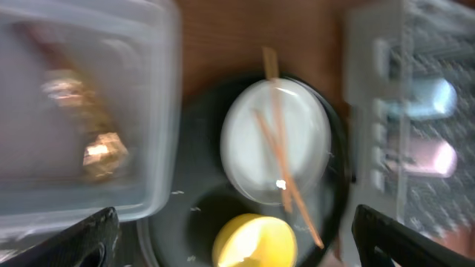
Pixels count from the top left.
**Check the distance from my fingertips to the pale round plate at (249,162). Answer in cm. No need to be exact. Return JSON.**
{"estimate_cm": 26}

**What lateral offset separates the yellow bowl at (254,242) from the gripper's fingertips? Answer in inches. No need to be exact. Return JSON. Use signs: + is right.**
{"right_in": 1}

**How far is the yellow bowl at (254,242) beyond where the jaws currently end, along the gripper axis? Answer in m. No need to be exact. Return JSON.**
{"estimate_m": 0.19}

